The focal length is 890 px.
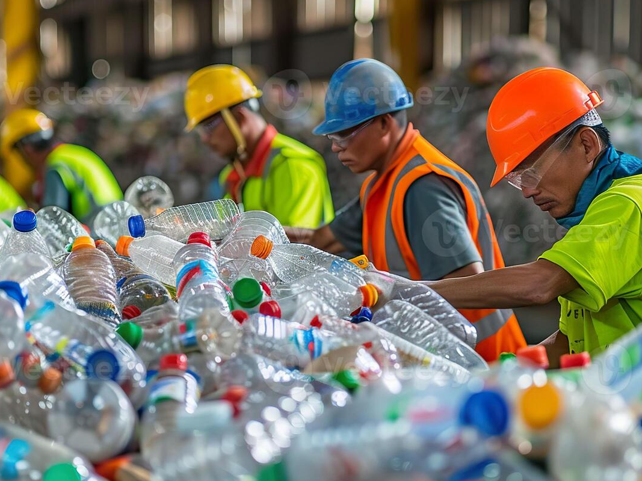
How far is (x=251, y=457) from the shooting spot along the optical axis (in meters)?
1.44

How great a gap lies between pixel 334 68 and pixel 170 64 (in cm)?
466

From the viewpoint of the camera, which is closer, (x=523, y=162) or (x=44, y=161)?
(x=523, y=162)

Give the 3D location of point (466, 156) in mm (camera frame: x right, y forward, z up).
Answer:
(1467, 8975, 851)

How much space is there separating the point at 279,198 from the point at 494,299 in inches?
85.5

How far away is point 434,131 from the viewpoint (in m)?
9.83

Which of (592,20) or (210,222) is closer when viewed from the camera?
(210,222)

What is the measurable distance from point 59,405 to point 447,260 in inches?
63.5

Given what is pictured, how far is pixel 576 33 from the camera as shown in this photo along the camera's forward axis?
11.8 metres

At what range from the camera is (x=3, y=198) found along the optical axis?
5959 mm

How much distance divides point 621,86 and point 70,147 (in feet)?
19.8

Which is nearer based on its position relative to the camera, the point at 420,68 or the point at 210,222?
the point at 210,222

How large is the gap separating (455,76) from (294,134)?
2.11 metres

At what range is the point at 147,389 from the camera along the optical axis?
1718mm

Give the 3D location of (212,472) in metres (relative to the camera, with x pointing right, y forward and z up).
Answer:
(-0.18, 1.48, -0.39)

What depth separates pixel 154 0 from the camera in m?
17.9

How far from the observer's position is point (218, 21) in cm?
1675

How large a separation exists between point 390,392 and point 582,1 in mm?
11253

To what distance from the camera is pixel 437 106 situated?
10.1 meters

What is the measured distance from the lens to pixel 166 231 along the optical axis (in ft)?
9.87

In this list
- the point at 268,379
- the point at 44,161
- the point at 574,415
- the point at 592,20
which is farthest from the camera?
the point at 592,20

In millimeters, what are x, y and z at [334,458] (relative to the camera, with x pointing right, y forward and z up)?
(21, 1321, -324)

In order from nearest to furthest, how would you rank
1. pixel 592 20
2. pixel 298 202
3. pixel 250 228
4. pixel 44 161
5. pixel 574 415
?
1. pixel 574 415
2. pixel 250 228
3. pixel 298 202
4. pixel 44 161
5. pixel 592 20
